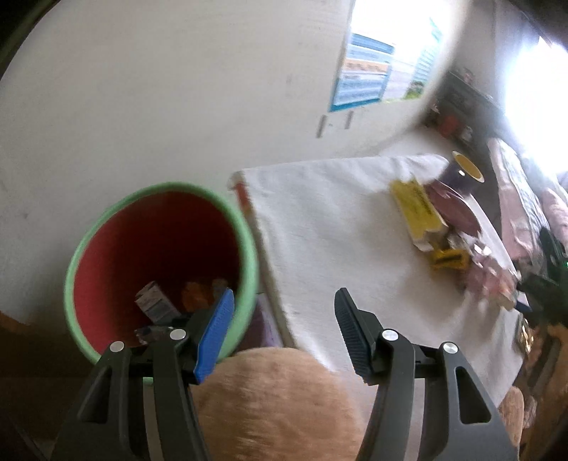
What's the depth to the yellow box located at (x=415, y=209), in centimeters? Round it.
28 centimeters
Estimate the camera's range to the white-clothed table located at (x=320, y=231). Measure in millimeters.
273 millimeters
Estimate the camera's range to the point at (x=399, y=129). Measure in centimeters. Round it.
124 centimeters
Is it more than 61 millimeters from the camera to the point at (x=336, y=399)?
yes
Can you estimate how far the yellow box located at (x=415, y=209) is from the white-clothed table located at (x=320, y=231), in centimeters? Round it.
16 centimeters
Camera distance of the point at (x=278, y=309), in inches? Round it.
8 inches
